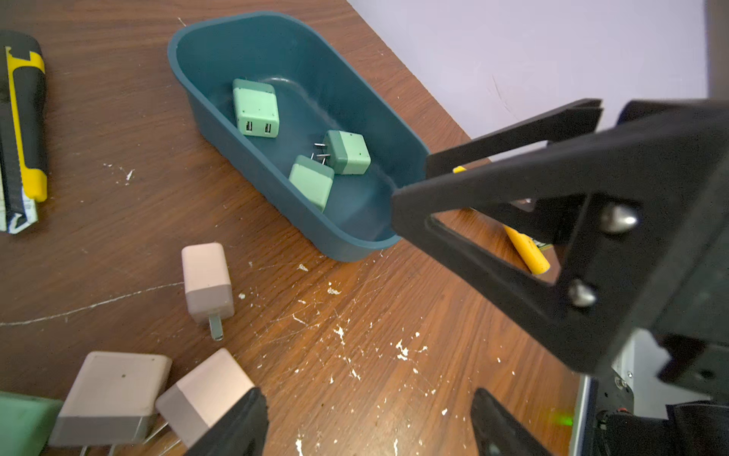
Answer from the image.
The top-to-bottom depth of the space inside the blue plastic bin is 6.4 centimetres.
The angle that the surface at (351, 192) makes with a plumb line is 87°.
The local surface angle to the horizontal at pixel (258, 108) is 9°.
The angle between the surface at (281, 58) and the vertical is 6°.
